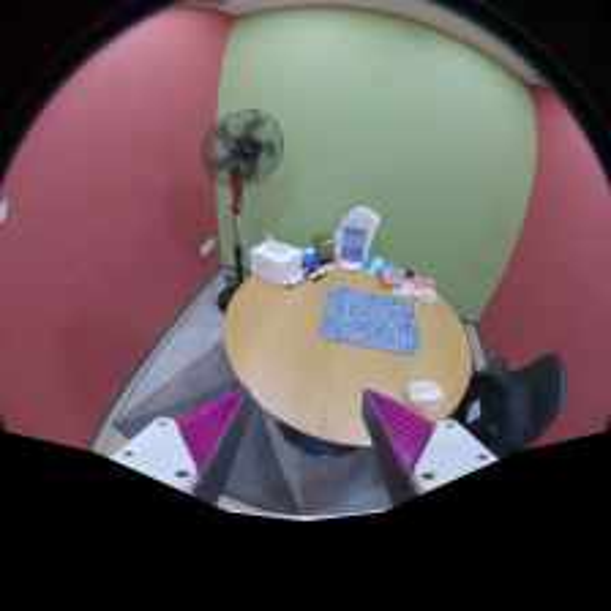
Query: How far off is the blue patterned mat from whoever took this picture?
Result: 27 inches
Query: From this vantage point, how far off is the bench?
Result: This photo doesn't show any bench.
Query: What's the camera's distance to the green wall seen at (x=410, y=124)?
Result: 41 inches
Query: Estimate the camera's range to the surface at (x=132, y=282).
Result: 42 inches
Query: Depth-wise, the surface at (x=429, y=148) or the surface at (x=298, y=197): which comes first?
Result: The surface at (x=429, y=148)
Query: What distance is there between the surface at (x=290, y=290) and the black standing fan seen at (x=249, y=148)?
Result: 31 inches
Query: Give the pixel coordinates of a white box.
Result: (x=276, y=260)
